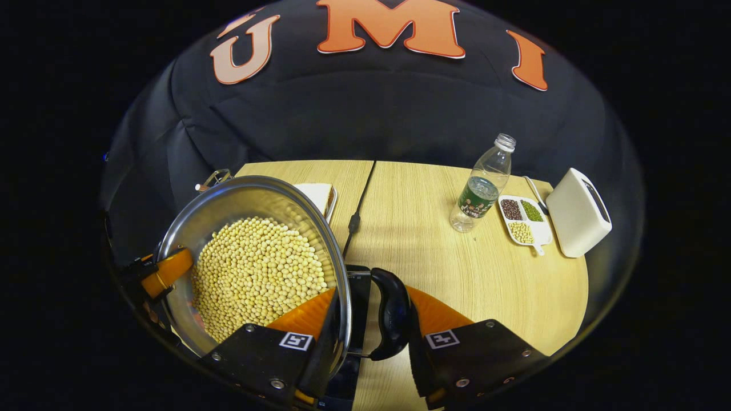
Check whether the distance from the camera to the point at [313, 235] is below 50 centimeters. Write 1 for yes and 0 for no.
1
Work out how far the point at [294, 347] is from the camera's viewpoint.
6.2 centimeters
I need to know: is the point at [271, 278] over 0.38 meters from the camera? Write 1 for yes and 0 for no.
0
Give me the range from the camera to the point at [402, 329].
10.3 centimeters
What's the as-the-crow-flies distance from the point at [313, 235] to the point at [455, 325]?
16.3 centimeters
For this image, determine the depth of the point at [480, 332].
6.3 centimeters
